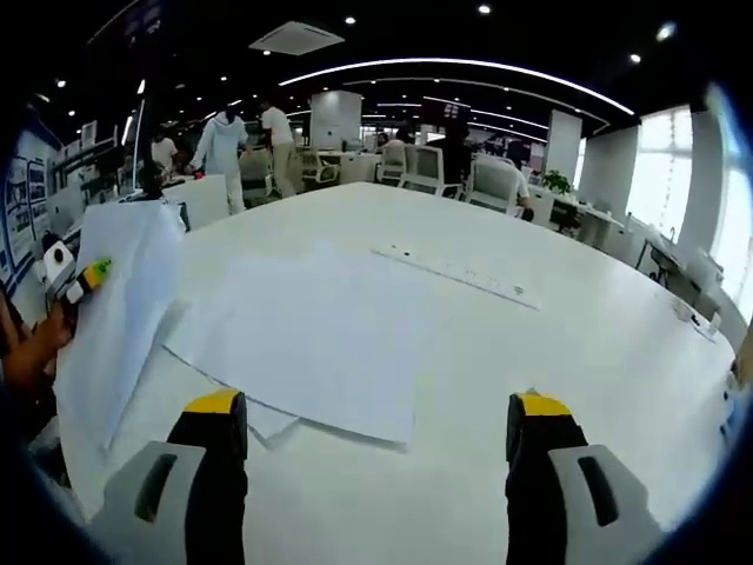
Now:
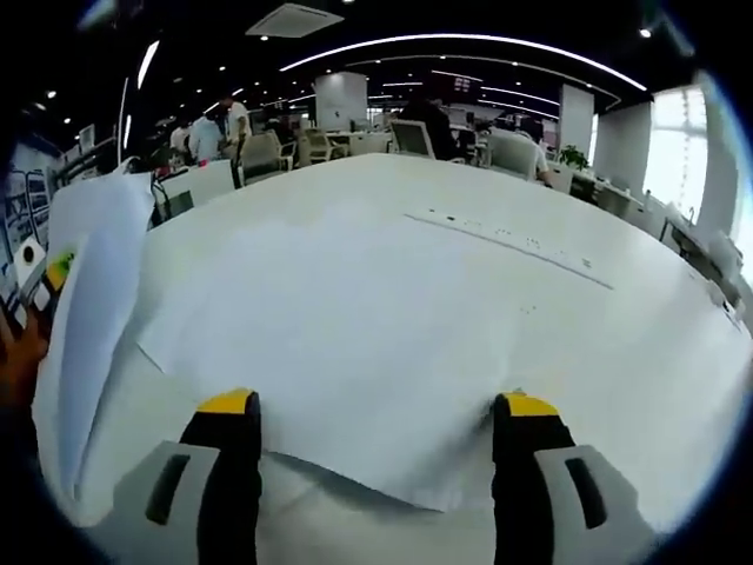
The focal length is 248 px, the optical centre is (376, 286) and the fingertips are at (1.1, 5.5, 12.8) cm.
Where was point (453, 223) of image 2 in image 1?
[423, 262]
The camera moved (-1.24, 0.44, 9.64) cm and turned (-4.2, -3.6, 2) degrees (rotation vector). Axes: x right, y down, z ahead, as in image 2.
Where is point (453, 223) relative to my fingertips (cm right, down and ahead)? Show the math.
Match in image 1: (423, 262)
Lens distortion: too large to triangulate
Estimated depth: about 30.4 cm
Right of the camera: about 9.9 cm
Down from the camera: about -8.2 cm
Offset = (right, down, depth) - fingertips = (9.9, -8.2, 30.4) - (1.1, 5.5, 12.8) = (8.8, -13.7, 17.6) cm
Would the fingertips close on that exact spot? no
